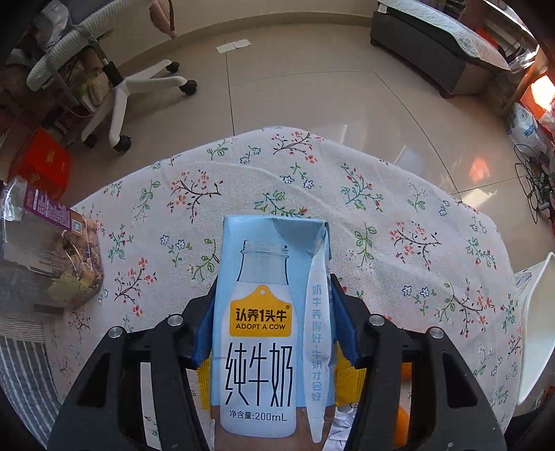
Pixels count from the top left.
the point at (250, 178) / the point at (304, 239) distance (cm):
10.8
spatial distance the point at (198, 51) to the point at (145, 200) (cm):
114.4
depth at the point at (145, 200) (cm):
18.8
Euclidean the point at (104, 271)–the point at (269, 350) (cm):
20.2
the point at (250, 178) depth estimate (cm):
18.6
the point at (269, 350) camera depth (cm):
7.6
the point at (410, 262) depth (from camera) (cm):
15.9
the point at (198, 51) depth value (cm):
80.6
